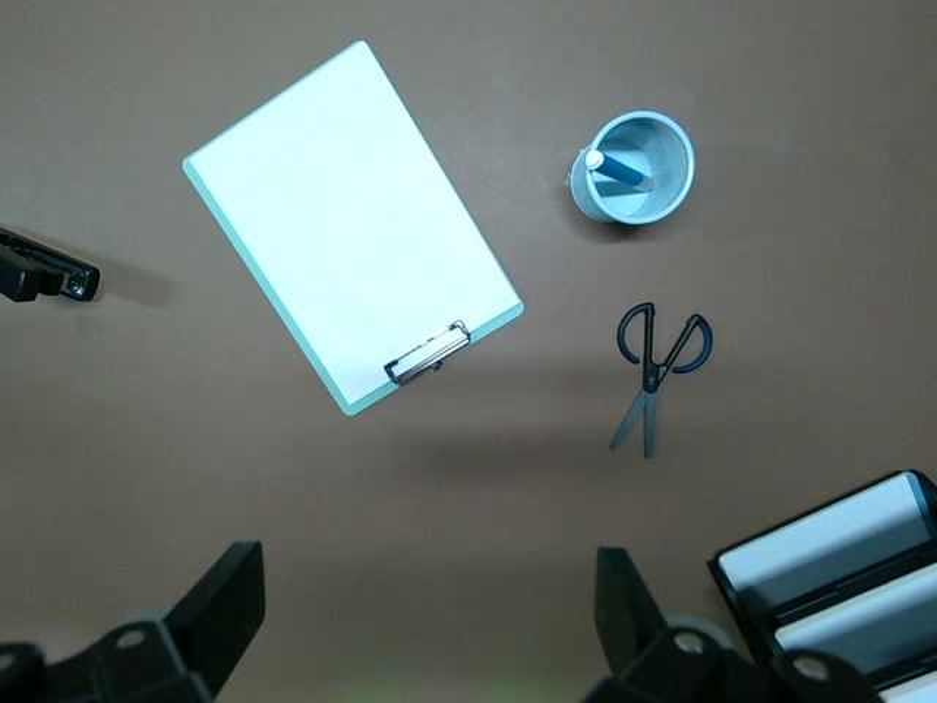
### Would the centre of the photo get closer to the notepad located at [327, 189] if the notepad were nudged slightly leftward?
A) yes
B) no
B

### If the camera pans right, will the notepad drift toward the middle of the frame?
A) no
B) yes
A

